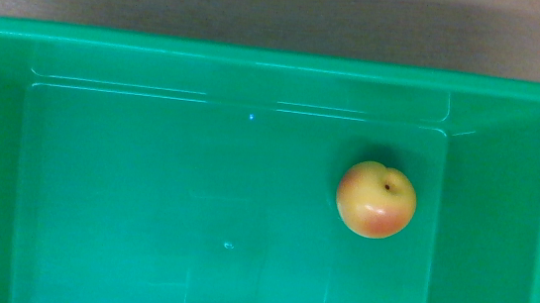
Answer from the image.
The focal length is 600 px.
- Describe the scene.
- A green plastic bin fills most of the view, seen from above. A single yellow-orange fruit with a reddish blush, resembling a peach or apricot, rests toward the right side of it. A strip of grayish-brown surface shows past the rim at the top.
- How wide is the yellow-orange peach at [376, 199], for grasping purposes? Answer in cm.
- Close to 6.0 cm.
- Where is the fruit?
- The fruit is inside the green bin, toward the right side.
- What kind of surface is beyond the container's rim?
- A plain grayish-brown surface is visible along the top of the photo.
